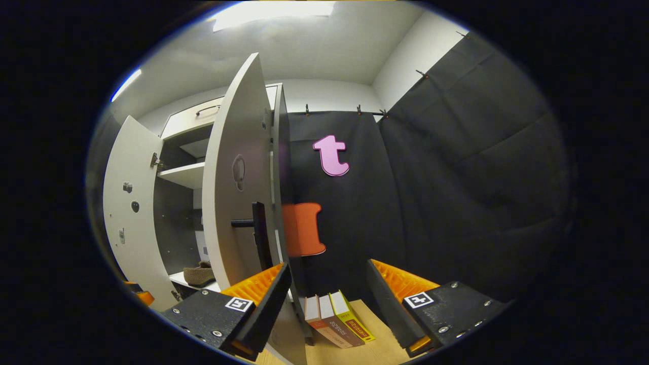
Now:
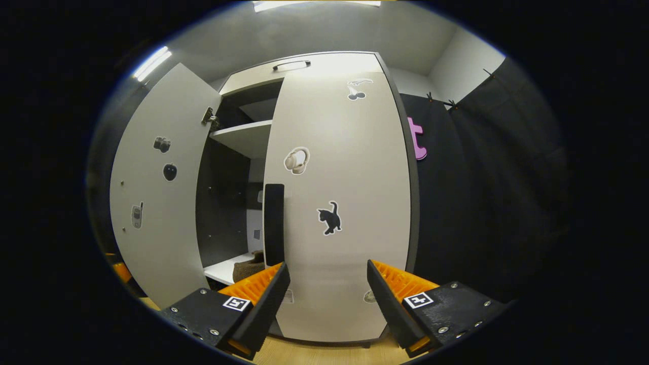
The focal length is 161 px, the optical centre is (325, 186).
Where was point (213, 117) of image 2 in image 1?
[157, 161]
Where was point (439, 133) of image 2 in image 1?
[364, 146]
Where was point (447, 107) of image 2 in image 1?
[377, 118]
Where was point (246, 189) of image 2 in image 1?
[192, 215]
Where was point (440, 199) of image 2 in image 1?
[364, 211]
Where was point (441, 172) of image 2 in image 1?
[364, 184]
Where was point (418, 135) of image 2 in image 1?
[340, 151]
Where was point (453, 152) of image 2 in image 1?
[378, 164]
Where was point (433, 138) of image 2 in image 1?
[357, 152]
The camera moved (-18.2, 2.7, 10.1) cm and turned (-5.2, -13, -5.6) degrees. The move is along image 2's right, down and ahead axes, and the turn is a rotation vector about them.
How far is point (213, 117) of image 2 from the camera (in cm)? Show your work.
Match in image 1: (157, 161)
Lens distortion: too large to triangulate
Depth ≈ 35.2 cm
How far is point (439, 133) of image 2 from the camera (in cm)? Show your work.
Match in image 1: (364, 146)
Lens distortion: too large to triangulate
Depth ≈ 65.9 cm
